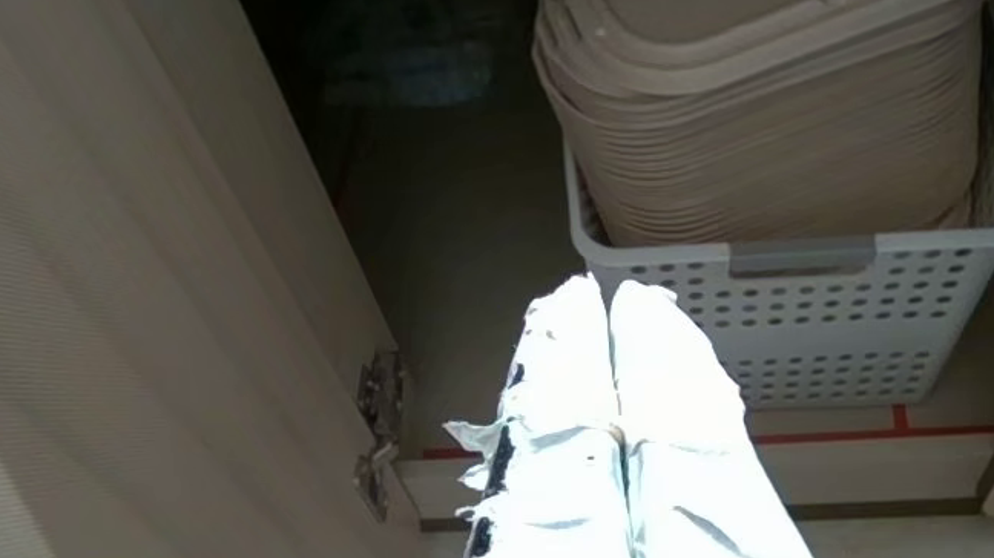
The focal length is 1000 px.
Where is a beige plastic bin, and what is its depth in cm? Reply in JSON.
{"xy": [757, 19], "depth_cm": 47.8}
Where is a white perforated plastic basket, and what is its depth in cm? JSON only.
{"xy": [832, 318], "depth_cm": 62.3}
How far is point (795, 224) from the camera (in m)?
0.59
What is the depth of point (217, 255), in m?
0.45
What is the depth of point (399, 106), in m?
0.99
